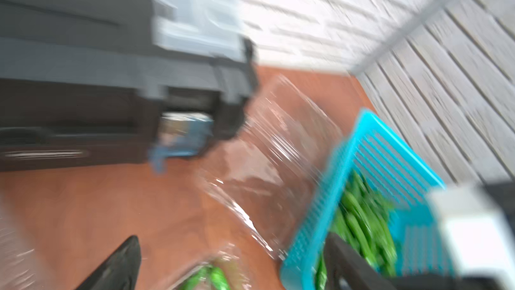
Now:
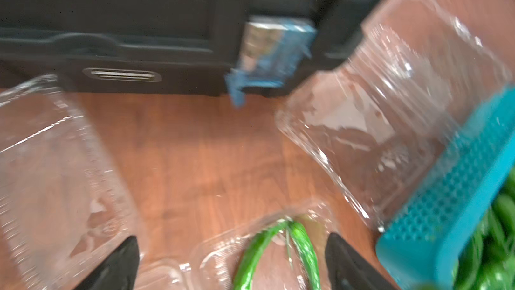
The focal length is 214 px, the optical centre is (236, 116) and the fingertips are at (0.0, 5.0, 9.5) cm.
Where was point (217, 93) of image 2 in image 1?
[141, 161]
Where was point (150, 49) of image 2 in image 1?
[81, 136]
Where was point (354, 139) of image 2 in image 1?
[257, 187]
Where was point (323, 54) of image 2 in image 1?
[221, 131]
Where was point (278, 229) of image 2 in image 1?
[199, 278]
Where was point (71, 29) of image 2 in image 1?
[2, 125]
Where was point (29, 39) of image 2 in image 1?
out of view
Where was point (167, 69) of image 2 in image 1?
[94, 148]
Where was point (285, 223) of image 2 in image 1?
[204, 269]
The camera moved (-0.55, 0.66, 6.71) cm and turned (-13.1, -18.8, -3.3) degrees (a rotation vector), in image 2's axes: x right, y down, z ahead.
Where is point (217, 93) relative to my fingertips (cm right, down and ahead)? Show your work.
In image 1: (141, 161)
Lens distortion: small, but non-square pixels can throw off triangulation
Depth ≈ 24.5 cm
Right of the camera ≈ -2.1 cm
Down from the camera ≈ -2.4 cm
Offset = (right, down, depth) - fingertips = (-2.1, -2.4, 24.5) - (0.0, 5.0, 9.5) = (-2.1, -7.4, 15.0) cm
Would closing now pinch that exact spot? no
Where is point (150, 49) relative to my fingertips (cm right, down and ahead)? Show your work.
In image 1: (81, 136)
Lens distortion: small, but non-square pixels can throw off triangulation
Depth ≈ 14.6 cm
Right of the camera ≈ -5.8 cm
Down from the camera ≈ -4.3 cm
Offset = (right, down, depth) - fingertips = (-5.8, -4.3, 14.6) - (0.0, 5.0, 9.5) = (-5.8, -9.3, 5.1) cm
Would closing now pinch that exact spot? no
